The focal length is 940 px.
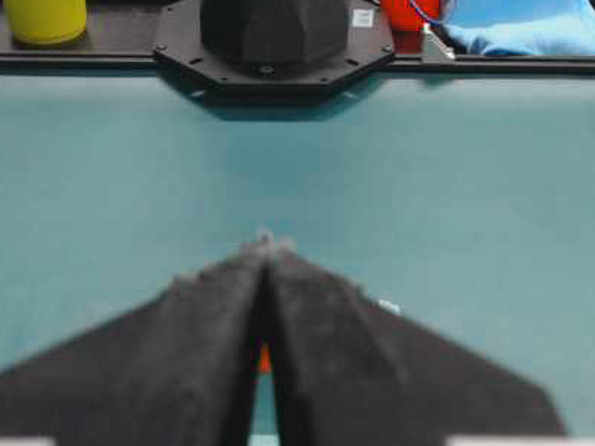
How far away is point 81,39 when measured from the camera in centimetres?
90.0

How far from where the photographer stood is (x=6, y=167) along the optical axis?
720 mm

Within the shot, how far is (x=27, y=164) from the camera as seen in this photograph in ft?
2.38

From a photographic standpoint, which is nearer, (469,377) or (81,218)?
(469,377)

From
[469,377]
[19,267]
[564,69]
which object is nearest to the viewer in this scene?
[469,377]

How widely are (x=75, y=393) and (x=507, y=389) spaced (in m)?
0.04

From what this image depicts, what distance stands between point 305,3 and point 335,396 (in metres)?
0.76

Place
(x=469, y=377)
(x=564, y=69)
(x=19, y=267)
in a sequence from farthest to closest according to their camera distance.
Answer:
(x=564, y=69)
(x=19, y=267)
(x=469, y=377)

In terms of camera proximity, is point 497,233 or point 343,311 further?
point 497,233

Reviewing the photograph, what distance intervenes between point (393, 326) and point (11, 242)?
588 mm

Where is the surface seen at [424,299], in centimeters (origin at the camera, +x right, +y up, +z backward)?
(8.3, -5.0, -61.7)

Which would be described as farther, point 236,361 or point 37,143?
point 37,143

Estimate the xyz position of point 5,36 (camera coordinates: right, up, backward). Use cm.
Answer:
(-28.3, 18.2, -90.0)

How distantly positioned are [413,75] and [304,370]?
828mm

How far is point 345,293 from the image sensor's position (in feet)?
0.33

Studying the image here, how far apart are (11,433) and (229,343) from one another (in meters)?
0.03

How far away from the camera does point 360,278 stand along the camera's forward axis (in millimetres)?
628

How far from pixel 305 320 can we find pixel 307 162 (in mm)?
659

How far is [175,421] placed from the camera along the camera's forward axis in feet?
0.23

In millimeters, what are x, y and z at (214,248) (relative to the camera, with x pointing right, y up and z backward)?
(-57, -17, -646)

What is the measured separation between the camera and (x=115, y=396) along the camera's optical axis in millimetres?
72

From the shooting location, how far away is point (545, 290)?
2.079ft

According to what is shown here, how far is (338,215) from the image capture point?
69.1cm
